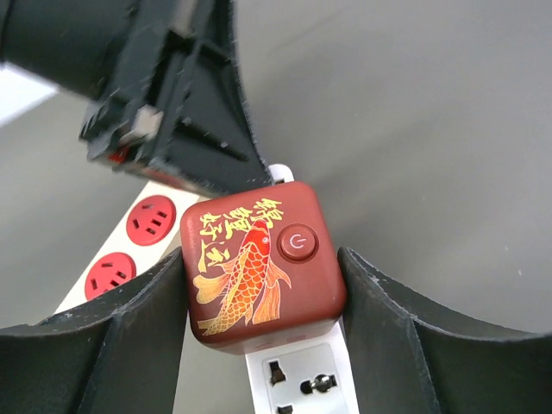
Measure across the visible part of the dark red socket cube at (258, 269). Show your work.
Real span ~ 5.4 cm
Edges: (188, 285), (334, 252)
Span in the image = sqrt((334 - 188)**2 + (285 - 252)**2) = 150 px
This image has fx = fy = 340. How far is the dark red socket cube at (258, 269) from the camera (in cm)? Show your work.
Distance = focal length * real span / span in the image = 340 * 5.4 / 150 = 12.2 cm
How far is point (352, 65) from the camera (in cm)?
27.7
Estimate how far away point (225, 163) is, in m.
0.166
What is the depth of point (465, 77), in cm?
24.4
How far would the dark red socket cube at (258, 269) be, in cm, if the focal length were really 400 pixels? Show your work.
Distance = focal length * real span / span in the image = 400 * 5.4 / 150 = 14.4 cm
